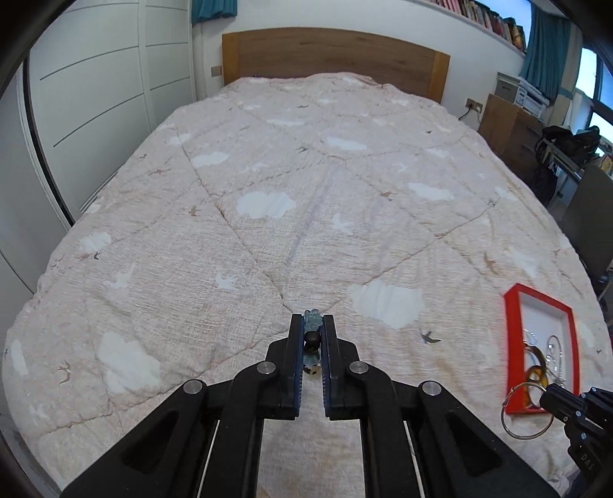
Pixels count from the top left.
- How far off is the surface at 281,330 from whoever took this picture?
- 25.4 cm
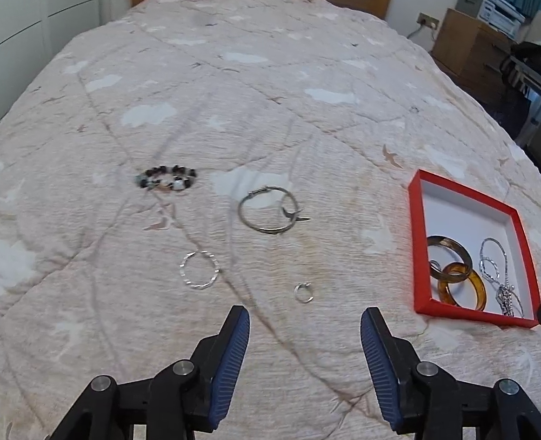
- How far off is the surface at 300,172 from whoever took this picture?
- 38.1 cm
